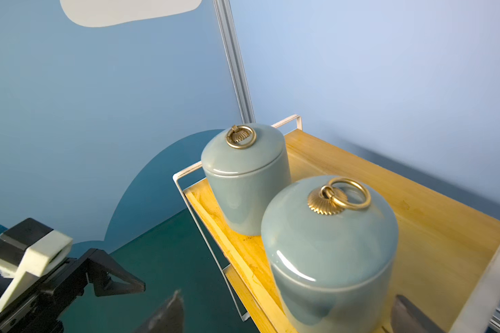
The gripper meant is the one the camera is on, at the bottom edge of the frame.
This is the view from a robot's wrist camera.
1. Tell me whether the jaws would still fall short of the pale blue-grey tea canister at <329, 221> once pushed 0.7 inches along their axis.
Yes
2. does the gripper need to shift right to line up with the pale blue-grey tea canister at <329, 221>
Yes
